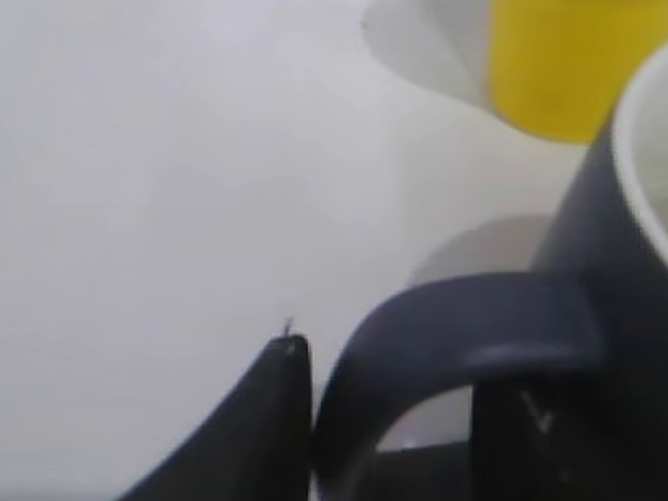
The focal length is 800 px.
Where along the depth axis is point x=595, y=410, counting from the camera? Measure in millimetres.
105
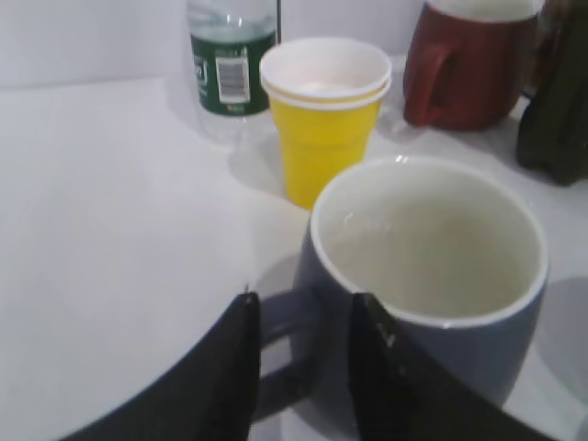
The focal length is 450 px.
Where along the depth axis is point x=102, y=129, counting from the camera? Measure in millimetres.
351
